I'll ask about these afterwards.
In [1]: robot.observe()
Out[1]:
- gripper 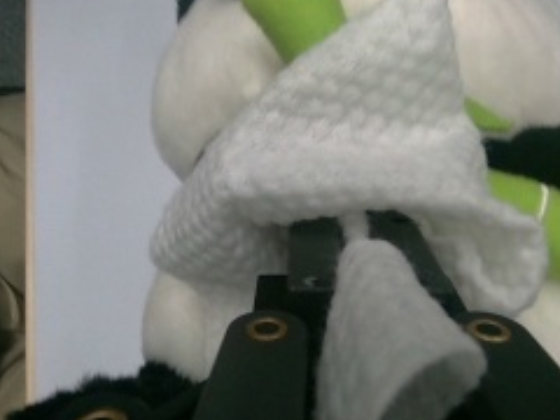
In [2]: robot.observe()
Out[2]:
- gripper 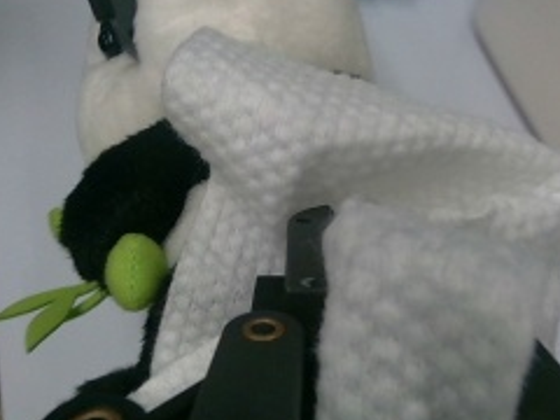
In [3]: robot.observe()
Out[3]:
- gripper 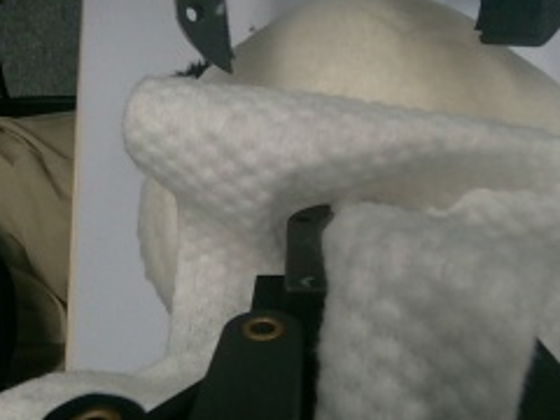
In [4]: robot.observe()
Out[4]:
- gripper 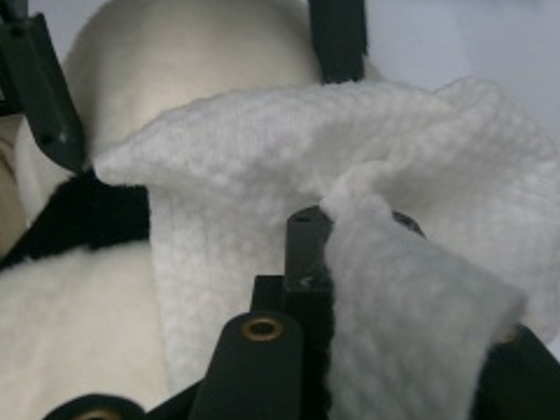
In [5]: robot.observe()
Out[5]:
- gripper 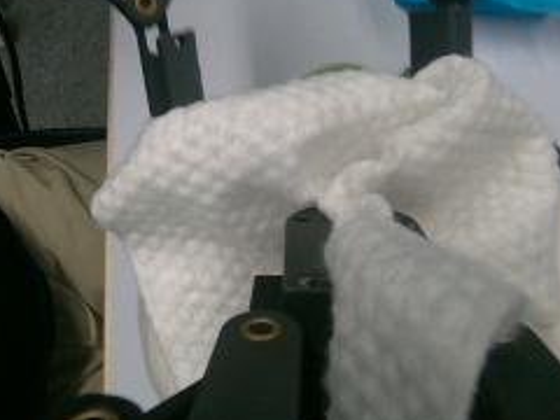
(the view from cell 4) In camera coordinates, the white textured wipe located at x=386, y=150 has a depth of 9.5 centimetres.
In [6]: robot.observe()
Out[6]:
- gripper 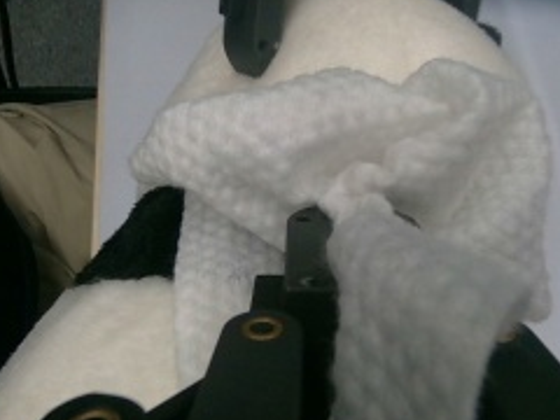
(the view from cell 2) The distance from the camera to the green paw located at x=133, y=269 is 13.1 centimetres.
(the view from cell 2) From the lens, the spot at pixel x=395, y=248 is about 6.5 centimetres away.
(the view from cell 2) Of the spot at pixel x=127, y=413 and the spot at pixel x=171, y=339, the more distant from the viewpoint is the spot at pixel x=171, y=339.
